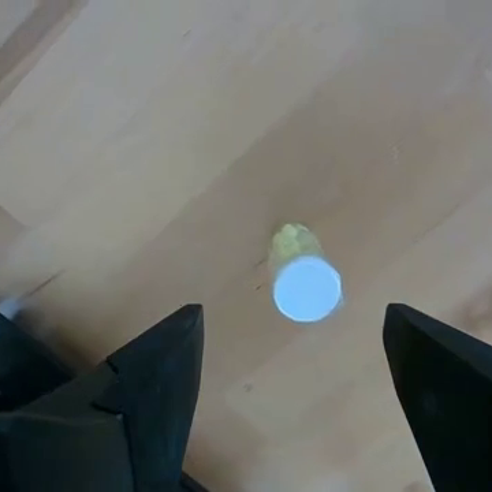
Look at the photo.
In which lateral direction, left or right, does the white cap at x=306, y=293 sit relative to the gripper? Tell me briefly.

Right.

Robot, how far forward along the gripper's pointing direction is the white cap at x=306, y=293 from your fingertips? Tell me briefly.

0.065 metres in the pointing direction.

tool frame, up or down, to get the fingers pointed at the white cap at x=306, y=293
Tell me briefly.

Go down.

